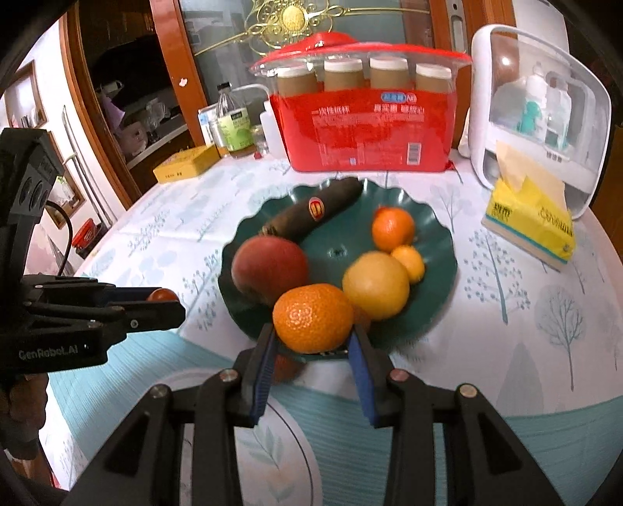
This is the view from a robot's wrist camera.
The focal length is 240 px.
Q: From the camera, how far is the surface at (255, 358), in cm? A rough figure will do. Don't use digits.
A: Nine centimetres.
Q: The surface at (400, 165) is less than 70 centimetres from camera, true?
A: Yes.
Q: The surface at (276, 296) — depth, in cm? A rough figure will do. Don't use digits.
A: Eighteen centimetres.
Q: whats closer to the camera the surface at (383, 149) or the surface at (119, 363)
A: The surface at (119, 363).
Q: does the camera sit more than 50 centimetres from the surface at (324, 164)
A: No.
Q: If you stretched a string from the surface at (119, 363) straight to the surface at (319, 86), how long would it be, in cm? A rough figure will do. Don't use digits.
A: Forty-six centimetres.
